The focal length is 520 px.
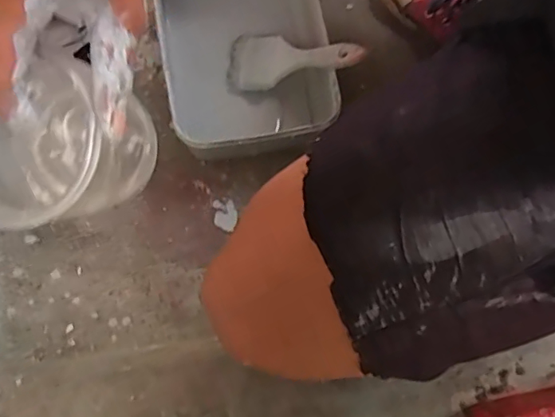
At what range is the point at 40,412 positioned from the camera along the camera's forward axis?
48.5 cm

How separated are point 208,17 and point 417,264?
1.600 ft

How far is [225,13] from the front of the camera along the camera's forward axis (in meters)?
0.693

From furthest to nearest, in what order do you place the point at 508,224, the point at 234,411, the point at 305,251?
1. the point at 234,411
2. the point at 305,251
3. the point at 508,224

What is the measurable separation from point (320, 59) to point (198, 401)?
1.254 ft

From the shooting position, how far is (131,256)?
62.5 cm

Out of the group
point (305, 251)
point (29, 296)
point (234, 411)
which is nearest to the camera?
point (305, 251)

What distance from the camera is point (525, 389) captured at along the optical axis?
1.627 feet

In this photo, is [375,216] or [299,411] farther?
[299,411]

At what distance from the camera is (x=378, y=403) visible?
1.608 ft

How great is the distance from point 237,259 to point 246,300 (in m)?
0.034

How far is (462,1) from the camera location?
0.635m

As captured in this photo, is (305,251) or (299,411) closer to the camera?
(305,251)

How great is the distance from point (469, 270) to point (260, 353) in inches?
6.53

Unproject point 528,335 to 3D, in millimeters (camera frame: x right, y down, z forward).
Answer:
(190, 96, 393)

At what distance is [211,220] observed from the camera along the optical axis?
0.640 metres

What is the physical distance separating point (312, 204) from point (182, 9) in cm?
42.9

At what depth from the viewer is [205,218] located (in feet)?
2.097

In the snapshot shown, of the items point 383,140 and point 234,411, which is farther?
point 234,411

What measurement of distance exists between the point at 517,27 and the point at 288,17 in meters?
0.396

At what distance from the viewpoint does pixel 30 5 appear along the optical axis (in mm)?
223

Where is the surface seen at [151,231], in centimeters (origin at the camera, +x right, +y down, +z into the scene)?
(-15.2, 2.8, 62.9)

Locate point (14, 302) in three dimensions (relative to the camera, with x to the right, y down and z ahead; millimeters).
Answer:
(-302, 108, 598)
